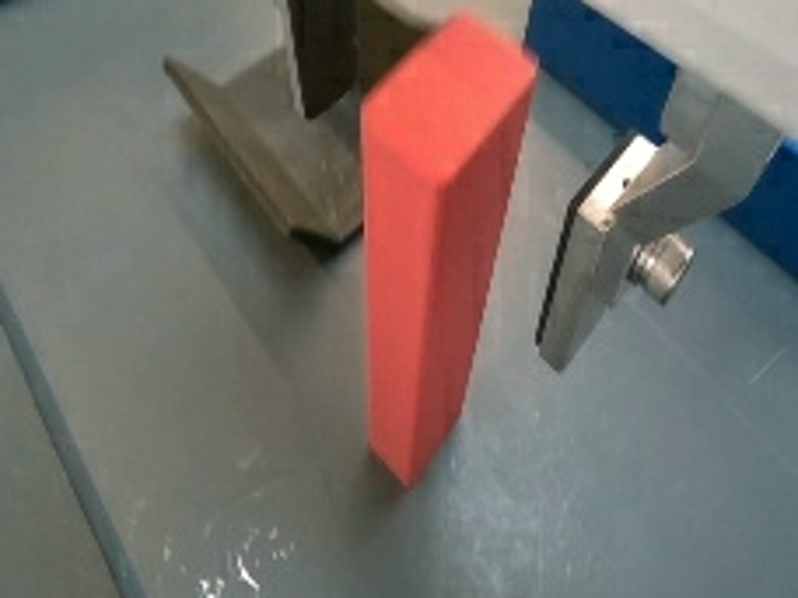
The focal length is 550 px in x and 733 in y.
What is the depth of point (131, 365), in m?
0.26
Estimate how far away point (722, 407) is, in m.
0.26
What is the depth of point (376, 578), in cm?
22.7
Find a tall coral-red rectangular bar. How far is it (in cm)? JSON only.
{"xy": [442, 134], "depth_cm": 12.4}
